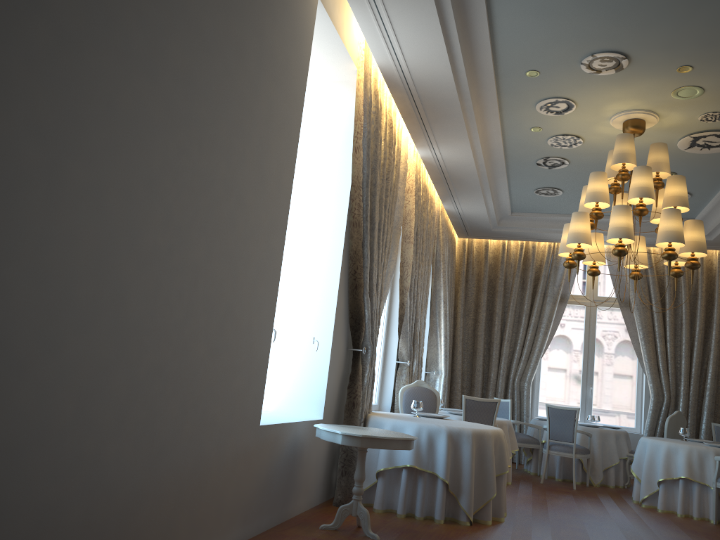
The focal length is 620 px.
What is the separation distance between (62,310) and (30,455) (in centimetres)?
56

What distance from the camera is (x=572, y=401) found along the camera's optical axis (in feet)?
57.1

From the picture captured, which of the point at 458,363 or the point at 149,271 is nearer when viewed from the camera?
the point at 149,271

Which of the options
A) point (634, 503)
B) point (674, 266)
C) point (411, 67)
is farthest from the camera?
point (634, 503)

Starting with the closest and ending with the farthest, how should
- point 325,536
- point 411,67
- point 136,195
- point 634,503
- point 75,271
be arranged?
point 75,271 < point 136,195 < point 325,536 < point 411,67 < point 634,503

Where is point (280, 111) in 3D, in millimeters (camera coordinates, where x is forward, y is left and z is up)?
(4344, 551, 1105)

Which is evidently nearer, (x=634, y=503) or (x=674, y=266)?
(x=674, y=266)

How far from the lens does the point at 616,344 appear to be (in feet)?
57.1

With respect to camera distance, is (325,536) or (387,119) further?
(387,119)

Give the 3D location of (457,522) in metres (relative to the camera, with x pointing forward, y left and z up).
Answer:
(5.57, -0.87, -2.26)

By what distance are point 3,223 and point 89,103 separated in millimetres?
652

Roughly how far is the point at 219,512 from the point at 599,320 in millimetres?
15797

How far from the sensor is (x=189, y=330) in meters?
3.38

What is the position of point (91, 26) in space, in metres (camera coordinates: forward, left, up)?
(2.53, 1.09, 0.99)

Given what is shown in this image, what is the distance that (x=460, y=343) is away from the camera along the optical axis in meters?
11.7

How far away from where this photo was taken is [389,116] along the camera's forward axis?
686 cm

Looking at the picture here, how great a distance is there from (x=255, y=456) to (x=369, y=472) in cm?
185

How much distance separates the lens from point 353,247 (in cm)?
601

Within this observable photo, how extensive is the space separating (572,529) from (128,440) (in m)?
4.58

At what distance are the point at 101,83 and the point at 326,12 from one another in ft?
9.61

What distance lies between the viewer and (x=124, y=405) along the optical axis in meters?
2.88

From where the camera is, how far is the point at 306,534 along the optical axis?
15.0ft

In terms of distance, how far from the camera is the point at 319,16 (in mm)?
5158
